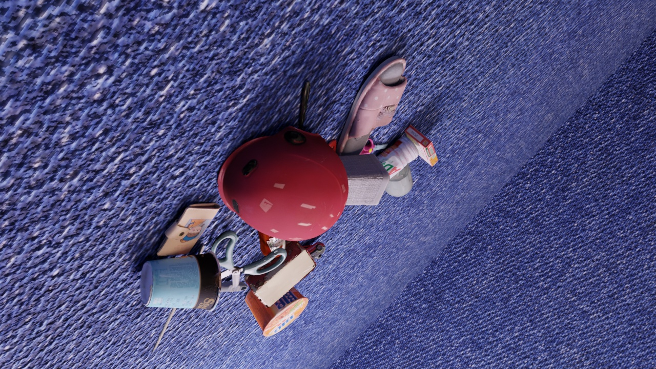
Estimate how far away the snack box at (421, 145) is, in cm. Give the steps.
Edges: (410, 125), (435, 164)
True size across the line of sight ≈ 12.5 cm
Size in the image = √((435 − 410)² + (164 − 125)²) = 46 px
Focal length ≈ 470 px
Depth = focal length × true size / size in the image = 470 × 12.5 / 46 = 127.7 cm
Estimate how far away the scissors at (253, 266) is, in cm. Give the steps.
Edges: (210, 251), (286, 251)
True size across the line of sight ≈ 16.0 cm
Size in the image = 286 − 210 = 76 px
Depth = focal length × true size / size in the image = 470 × 16.0 / 76 = 98.9 cm
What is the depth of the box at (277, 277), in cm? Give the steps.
Edges: (254, 294), (306, 250)
True size across the line of sight ≈ 17.0 cm
Size in the image = √((306 − 254)² + (294 − 250)²) = 68 px
Depth = focal length × true size / size in the image = 470 × 17.0 / 68 = 117.5 cm
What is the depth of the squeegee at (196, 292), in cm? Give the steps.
Edges: (144, 304), (251, 271)
True size across the line of sight ≈ 24.9 cm
Size in the image = √((251 − 144)² + (304 − 271)²) = 112 px
Depth = focal length × true size / size in the image = 470 × 24.9 / 112 = 104.5 cm
